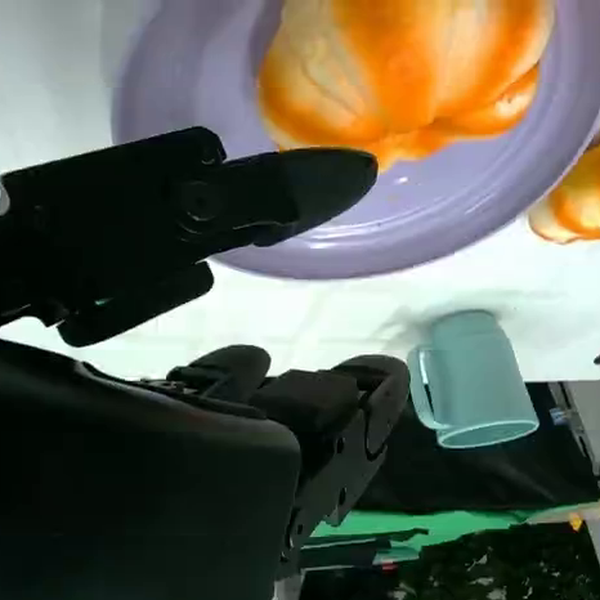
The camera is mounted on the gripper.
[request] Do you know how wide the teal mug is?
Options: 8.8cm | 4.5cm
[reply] 8.8cm
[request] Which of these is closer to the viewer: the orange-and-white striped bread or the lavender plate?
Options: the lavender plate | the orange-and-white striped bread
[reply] the orange-and-white striped bread
